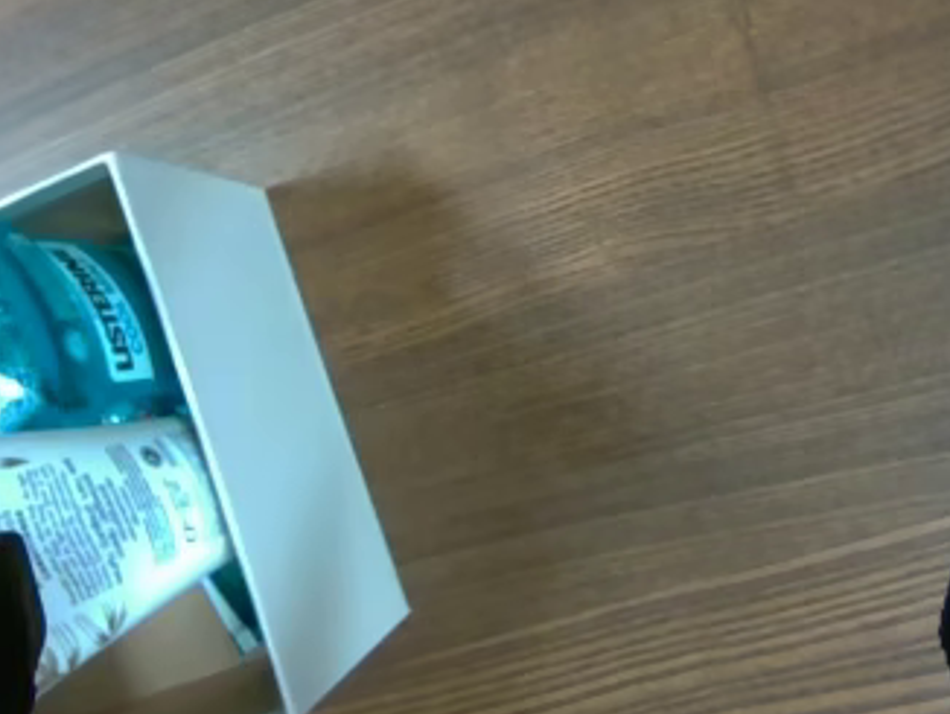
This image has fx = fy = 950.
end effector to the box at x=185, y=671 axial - 0.208 m.
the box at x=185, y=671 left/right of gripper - Left.
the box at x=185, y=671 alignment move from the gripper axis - Left: 0.139 m, down: 0.257 m.
